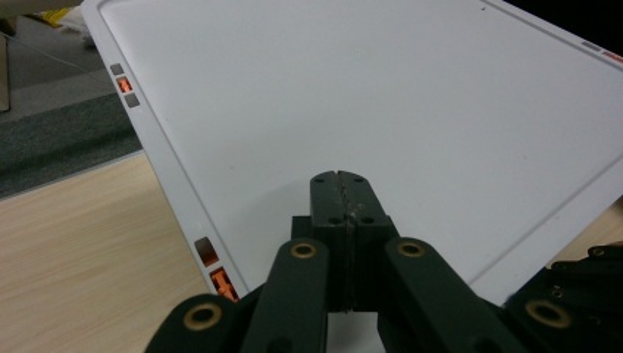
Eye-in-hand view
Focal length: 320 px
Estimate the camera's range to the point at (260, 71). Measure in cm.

The depth of the point at (260, 71) is 16 centimetres.

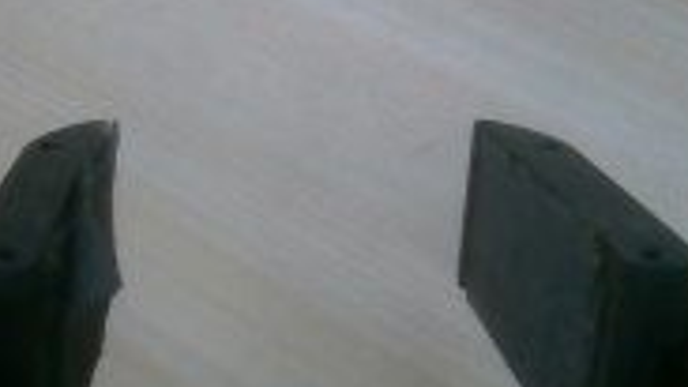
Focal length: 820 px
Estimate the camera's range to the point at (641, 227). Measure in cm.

The depth of the point at (641, 227) is 8 centimetres.

